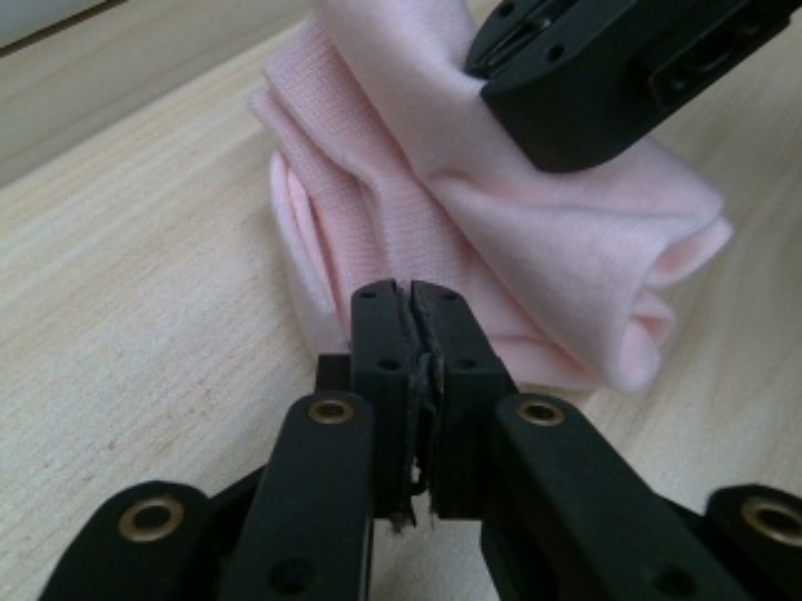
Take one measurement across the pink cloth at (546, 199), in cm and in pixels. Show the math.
Actual span ≈ 7.7 cm
Opposite edges: (273, 159), (726, 226)
Span in pixels = √((726 − 273)² + (226 − 159)²) = 458 px
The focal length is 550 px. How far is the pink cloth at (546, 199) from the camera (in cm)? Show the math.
Depth = focal length × actual span ÷ span in pixels = 550 × 7.7 ÷ 458 = 9.2 cm
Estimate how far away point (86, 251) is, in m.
0.123
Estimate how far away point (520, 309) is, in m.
0.099
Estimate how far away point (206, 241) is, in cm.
12.8
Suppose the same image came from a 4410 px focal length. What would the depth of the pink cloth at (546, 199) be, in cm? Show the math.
Depth = focal length × actual span ÷ span in pixels = 4410 × 7.7 ÷ 458 = 74.1 cm
